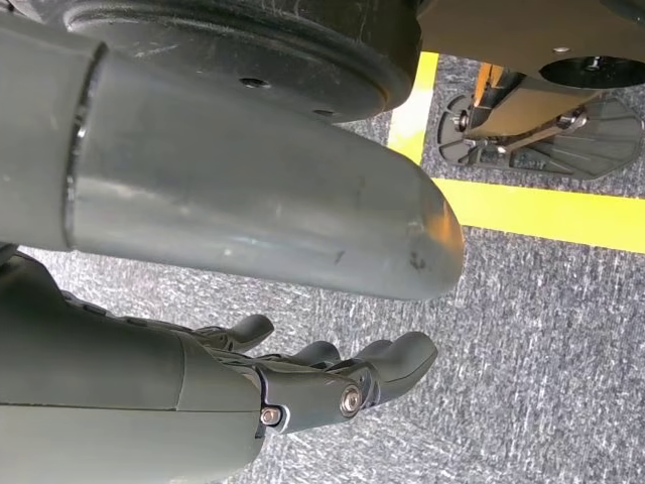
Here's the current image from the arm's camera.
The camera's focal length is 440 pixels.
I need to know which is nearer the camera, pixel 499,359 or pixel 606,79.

pixel 606,79

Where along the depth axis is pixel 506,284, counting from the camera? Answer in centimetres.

51.2

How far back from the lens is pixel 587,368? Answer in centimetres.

46.6

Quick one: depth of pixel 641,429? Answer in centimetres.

43.9

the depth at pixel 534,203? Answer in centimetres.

49.6

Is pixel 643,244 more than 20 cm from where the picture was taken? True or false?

True.

